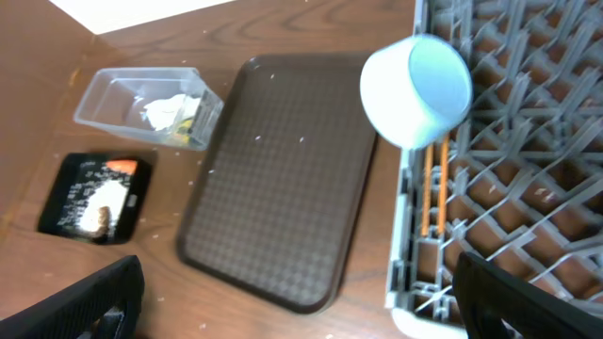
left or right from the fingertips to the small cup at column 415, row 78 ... Right.
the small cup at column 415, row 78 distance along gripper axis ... 21.9 centimetres.
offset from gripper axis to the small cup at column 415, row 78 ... Right 10.7 centimetres, then up 2.9 centimetres.
